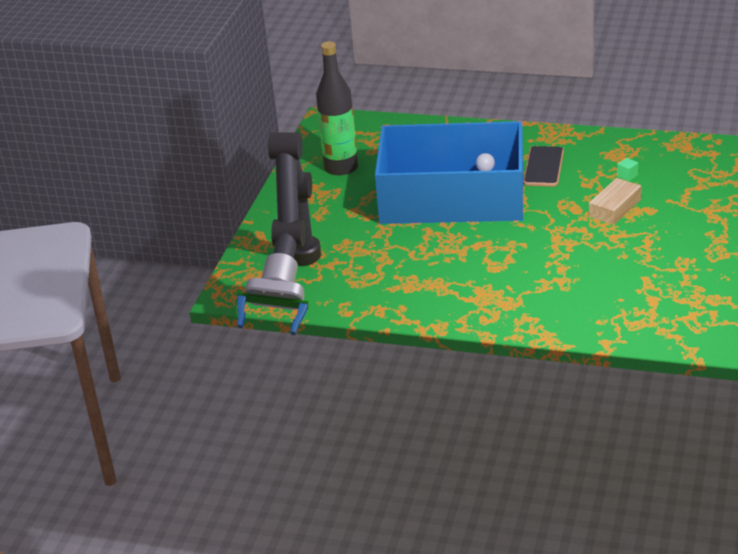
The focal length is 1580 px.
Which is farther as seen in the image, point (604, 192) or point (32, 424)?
point (32, 424)

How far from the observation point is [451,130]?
3379 millimetres

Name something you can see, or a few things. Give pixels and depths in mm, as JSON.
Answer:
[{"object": "block", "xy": [615, 201], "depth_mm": 3237}, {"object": "cube", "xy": [628, 169], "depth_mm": 3344}]

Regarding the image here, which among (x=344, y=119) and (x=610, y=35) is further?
(x=610, y=35)

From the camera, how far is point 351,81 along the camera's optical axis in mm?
5113

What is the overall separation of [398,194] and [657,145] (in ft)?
2.045

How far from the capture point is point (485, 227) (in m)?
3.260

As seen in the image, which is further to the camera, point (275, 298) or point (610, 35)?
point (610, 35)

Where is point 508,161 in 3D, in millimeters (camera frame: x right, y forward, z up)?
(302, 3415, 249)

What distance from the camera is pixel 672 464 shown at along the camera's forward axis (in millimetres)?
3545

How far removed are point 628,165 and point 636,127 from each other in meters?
1.426

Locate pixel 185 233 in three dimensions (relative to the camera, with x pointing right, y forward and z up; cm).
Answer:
(-49.5, 425.7, 11.8)

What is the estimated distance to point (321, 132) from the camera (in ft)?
11.244

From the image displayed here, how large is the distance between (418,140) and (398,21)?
5.724 feet

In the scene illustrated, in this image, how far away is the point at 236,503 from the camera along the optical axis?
3.555 meters

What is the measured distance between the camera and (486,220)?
128.98 inches

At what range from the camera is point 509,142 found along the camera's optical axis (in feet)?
11.109

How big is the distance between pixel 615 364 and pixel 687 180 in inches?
24.21
